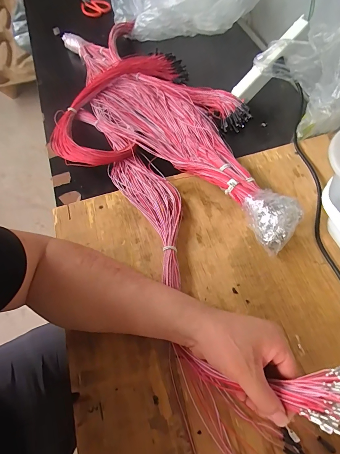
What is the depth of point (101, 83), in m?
0.632
